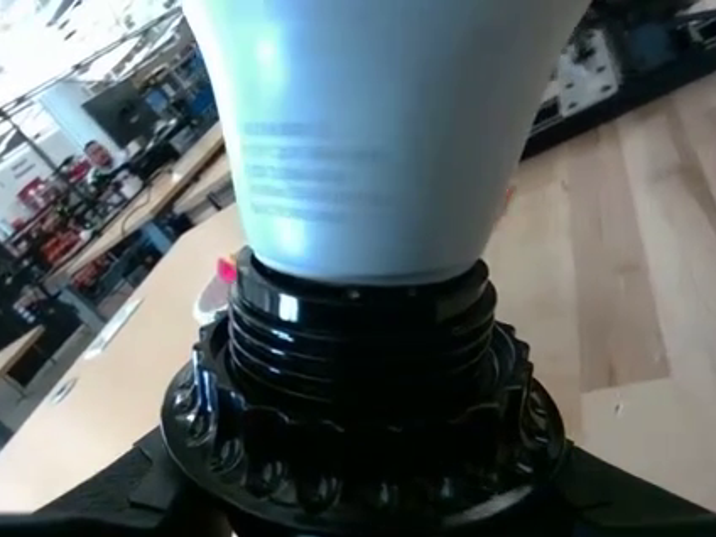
**Question:** Up-down offset from the TCP line to the black ribbed socket at (362, 397), per the wrist camera?
**Answer:** Looks like 22 mm up.

